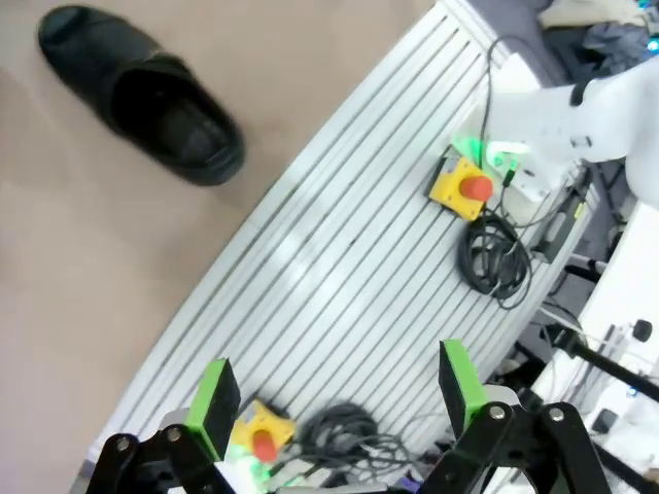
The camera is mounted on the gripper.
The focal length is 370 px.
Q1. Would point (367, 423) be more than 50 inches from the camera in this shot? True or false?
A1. false

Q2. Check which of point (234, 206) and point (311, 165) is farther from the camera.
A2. point (311, 165)

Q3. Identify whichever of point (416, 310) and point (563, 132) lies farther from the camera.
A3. point (416, 310)

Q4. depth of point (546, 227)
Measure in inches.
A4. ~26.6 inches

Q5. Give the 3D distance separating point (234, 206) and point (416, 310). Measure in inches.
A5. ~15.4 inches

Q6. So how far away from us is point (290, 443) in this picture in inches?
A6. ~23.3 inches

